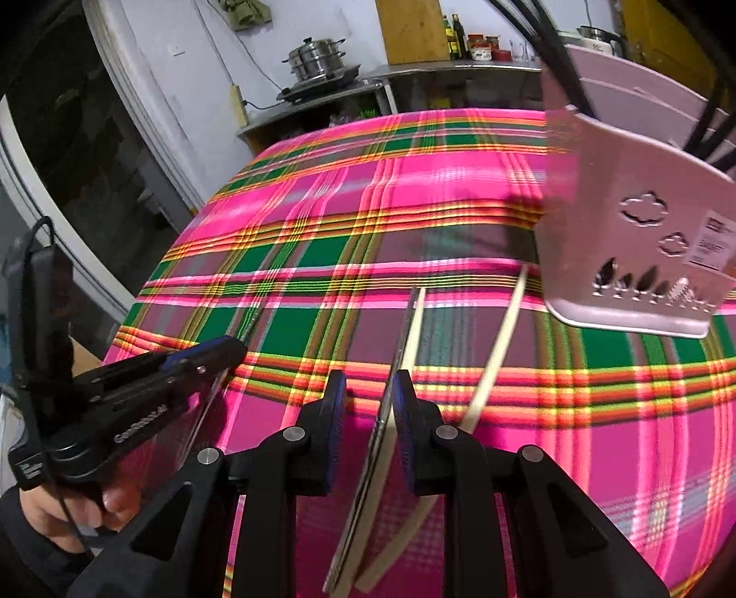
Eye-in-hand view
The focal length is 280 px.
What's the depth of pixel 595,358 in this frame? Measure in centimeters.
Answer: 11.3 cm
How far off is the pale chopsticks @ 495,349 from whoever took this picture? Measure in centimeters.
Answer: 13.3 cm
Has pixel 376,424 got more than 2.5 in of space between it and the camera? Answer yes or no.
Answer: yes
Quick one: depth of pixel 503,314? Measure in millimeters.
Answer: 147 mm
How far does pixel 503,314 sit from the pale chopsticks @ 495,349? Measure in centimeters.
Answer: 2.5 cm
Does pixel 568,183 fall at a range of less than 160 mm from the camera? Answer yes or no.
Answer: yes
